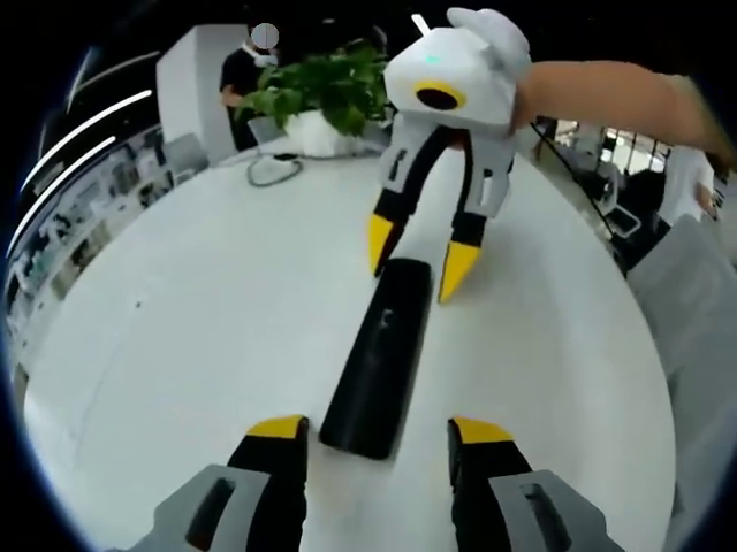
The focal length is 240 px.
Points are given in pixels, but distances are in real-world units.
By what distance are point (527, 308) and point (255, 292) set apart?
0.781ft

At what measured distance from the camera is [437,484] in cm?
9.8

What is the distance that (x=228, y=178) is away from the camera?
1.646 ft

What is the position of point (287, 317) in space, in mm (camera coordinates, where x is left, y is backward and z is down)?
(72, -179, 17)

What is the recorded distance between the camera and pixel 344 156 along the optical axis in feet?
1.67

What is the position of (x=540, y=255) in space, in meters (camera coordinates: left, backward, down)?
(-0.181, -0.232, -0.045)

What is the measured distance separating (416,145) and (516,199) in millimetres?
280

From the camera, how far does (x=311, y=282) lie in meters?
0.21

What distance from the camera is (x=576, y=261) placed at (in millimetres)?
228

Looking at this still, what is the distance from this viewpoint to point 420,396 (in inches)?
5.35

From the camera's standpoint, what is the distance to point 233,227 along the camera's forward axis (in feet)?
0.96

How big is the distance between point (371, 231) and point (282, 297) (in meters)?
0.09

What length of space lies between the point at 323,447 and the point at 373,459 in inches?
1.16

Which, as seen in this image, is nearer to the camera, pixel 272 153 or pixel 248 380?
pixel 248 380

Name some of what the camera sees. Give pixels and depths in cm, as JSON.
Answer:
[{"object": "counter", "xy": [207, 322], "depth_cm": 17.5}, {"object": "remote control", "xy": [378, 357], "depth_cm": 13.9}]

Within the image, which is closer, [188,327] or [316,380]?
[316,380]

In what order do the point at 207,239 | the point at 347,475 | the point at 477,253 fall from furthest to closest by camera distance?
1. the point at 207,239
2. the point at 477,253
3. the point at 347,475

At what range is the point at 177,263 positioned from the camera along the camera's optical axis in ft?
0.79
